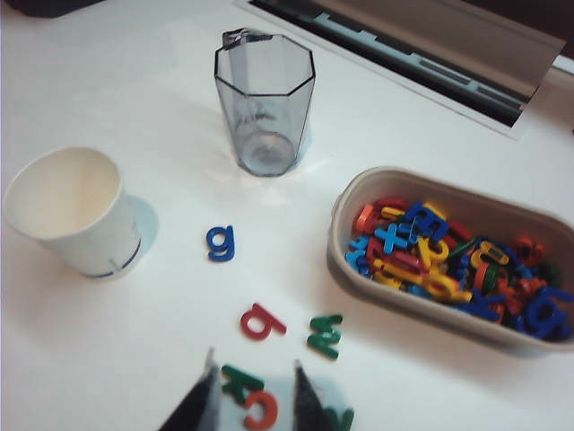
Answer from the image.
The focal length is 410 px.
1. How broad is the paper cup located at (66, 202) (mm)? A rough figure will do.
roughly 67 mm
